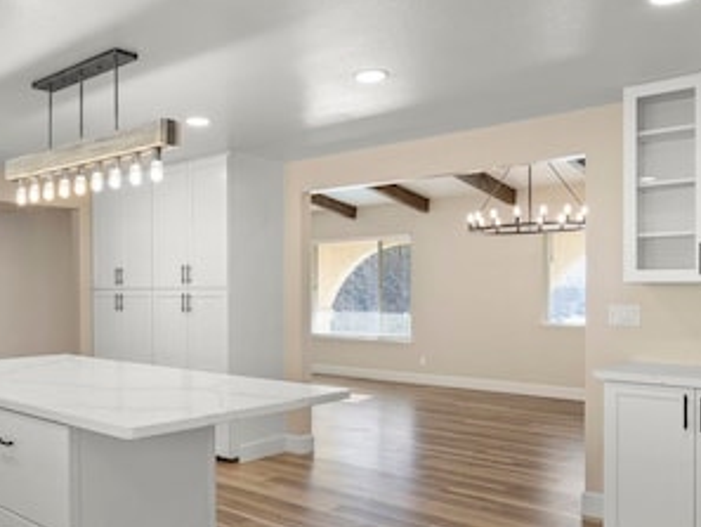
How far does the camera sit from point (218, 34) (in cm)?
283

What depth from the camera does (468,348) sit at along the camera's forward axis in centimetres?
957

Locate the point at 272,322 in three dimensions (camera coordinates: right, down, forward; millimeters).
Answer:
(-637, 472, 5616)

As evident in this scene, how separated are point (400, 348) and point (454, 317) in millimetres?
972

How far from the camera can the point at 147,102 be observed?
3765mm

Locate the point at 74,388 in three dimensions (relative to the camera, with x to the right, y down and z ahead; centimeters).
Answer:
(-111, 50, 273)

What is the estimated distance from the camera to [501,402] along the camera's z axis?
8.35 m

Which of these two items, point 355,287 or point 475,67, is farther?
point 355,287

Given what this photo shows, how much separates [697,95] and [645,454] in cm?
173

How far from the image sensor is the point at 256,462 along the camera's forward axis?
5.27 metres

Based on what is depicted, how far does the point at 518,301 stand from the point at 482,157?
4.76m

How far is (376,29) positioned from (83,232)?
4.29 meters

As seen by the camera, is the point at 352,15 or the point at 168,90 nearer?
the point at 352,15

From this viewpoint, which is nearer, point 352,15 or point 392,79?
point 352,15

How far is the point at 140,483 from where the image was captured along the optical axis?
249 centimetres

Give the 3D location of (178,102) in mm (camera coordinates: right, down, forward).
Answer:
(-949, -872, 3826)

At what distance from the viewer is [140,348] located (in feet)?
18.7

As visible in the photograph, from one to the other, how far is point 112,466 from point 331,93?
2.24 m

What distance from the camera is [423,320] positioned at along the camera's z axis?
10.0 metres

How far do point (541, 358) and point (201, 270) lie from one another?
5.08 m

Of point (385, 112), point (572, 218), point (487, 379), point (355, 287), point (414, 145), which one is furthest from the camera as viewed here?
point (355, 287)

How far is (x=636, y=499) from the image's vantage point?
351cm

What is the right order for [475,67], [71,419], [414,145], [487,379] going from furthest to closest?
1. [487,379]
2. [414,145]
3. [475,67]
4. [71,419]
